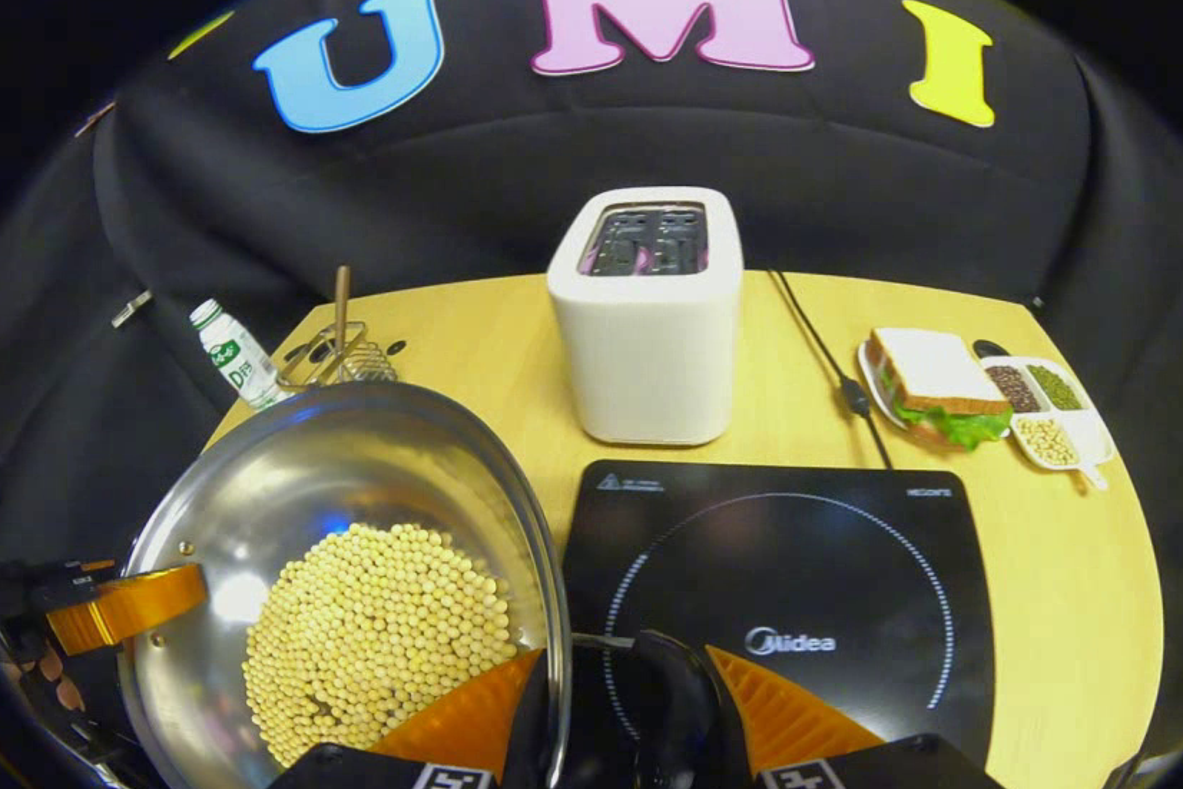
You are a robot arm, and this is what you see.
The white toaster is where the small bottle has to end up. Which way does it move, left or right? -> right
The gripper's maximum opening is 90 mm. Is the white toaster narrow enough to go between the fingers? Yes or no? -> No.
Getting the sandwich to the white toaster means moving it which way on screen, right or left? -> left
